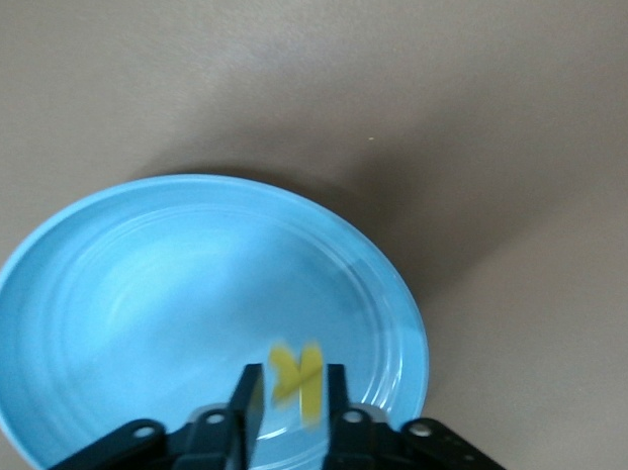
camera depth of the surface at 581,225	0.189 metres
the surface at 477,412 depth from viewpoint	0.221 metres
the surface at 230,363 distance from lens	0.193 metres
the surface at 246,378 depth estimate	0.147 metres
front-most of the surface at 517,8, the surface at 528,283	the surface at 517,8
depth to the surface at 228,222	0.167 metres
